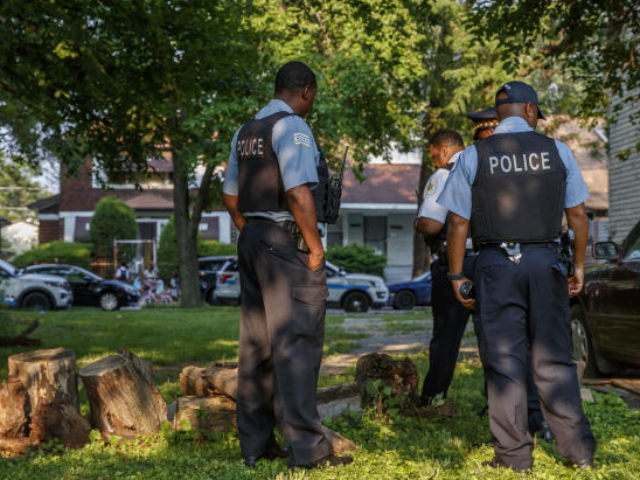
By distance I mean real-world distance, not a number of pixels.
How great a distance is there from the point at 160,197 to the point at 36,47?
35.3 meters

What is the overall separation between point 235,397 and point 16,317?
1505 centimetres

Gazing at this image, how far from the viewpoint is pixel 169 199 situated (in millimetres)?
45452

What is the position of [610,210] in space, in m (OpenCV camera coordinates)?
(7.99, -0.82, 26.73)

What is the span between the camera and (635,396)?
7961 mm

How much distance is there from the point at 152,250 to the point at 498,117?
3935 centimetres

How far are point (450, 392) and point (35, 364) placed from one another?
3.30 meters

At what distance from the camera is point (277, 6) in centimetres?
2533

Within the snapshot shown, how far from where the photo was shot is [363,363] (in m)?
6.87

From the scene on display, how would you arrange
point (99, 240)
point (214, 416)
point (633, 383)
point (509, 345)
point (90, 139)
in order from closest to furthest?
point (509, 345) → point (214, 416) → point (633, 383) → point (90, 139) → point (99, 240)

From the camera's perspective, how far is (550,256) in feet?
16.8

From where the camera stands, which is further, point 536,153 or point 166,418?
point 166,418

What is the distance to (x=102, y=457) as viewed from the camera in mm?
5669

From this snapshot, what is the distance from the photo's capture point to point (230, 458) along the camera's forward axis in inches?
219

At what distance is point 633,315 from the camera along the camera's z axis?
26.3 ft

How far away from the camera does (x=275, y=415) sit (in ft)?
17.3

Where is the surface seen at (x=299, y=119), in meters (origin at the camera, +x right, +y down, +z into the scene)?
(-0.11, -0.65, 5.16)

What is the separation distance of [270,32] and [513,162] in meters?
18.7

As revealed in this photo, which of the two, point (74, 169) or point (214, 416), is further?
point (74, 169)

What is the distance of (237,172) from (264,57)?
15234 millimetres

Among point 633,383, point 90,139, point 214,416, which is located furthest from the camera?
point 90,139

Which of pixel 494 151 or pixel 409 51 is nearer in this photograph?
pixel 494 151

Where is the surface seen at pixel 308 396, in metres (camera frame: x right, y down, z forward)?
(-0.06, 0.82, 5.07)
